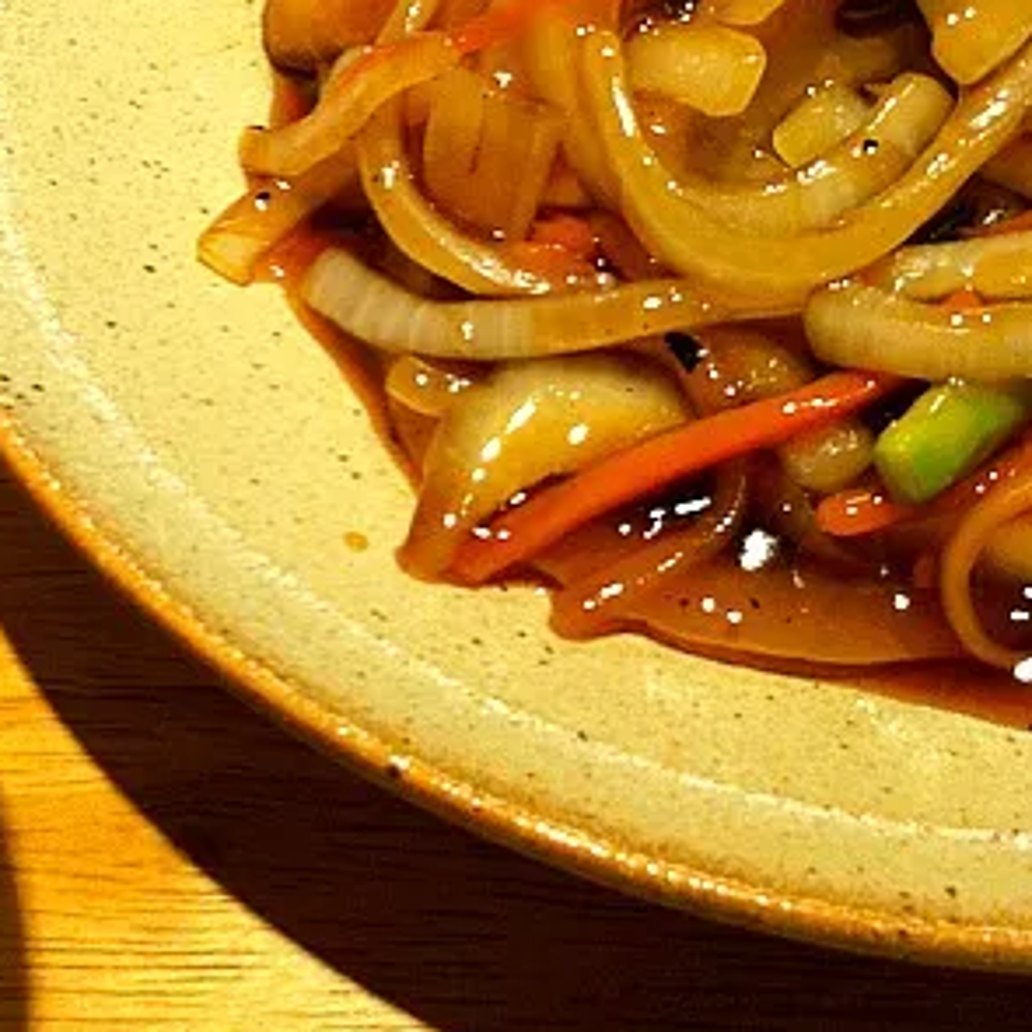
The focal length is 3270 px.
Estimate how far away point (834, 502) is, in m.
0.37
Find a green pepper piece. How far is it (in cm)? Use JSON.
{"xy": [953, 435], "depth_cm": 36.3}
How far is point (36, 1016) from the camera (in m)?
0.33
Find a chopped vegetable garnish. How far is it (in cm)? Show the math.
Location: (662, 467)
Edge pixels: (453, 564), (897, 379)
Size in the image = √((897 - 453)² + (564 - 379)²) = 481 px
Physical size ≈ 5.4 cm
Depth = focal length · physical size / size in the image = 3270 · 5.4 / 481 = 36.7 cm
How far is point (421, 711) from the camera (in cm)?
32.6
